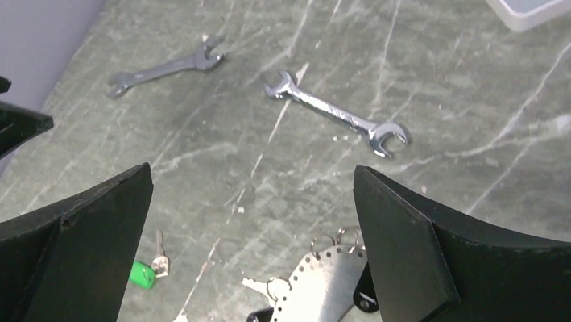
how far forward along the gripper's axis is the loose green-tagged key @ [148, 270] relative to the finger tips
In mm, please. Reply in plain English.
The forward distance from the fingertips along the tool axis to the loose green-tagged key @ [148, 270] is 48 mm.

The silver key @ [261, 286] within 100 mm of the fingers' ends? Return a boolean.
False

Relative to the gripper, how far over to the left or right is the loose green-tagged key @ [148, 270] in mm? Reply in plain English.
The left/right displacement of the loose green-tagged key @ [148, 270] relative to the tool tip is 126 mm left.

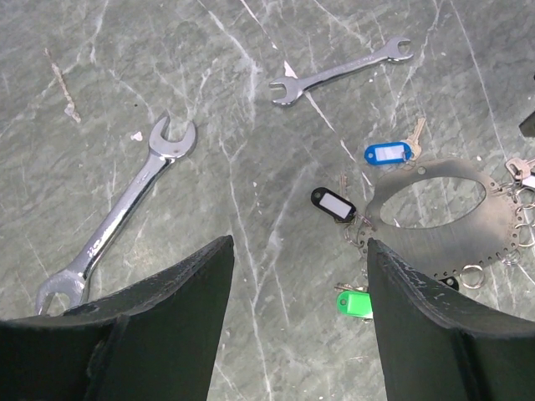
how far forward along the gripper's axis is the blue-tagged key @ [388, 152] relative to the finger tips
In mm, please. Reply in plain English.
The forward distance from the fingertips along the tool axis to the blue-tagged key @ [388, 152] is 199 mm.

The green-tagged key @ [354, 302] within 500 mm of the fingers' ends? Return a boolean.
True

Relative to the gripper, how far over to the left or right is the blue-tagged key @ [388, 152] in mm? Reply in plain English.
The left/right displacement of the blue-tagged key @ [388, 152] relative to the tool tip is 81 mm right.

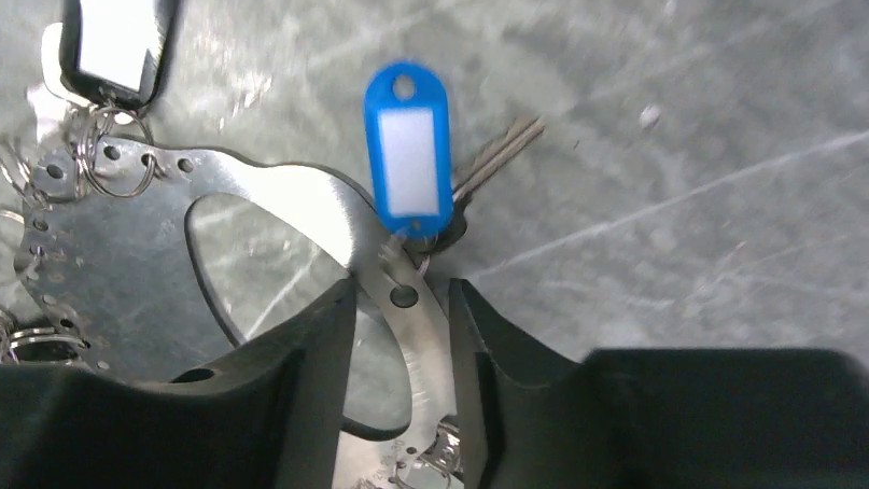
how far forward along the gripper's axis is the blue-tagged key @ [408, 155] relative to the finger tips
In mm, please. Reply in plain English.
The forward distance from the fingertips along the tool axis to the blue-tagged key @ [408, 155] is 13 mm.

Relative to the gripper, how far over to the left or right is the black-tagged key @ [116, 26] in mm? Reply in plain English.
The left/right displacement of the black-tagged key @ [116, 26] relative to the tool tip is 69 mm left.

